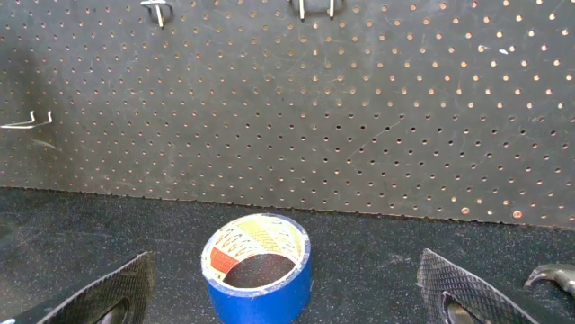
Measured along the approach axis, the fingertips are short of the tape roll by fifteen centimetres.
With respect to the gripper tips, the lateral displacement of the tape roll is three centimetres to the left.
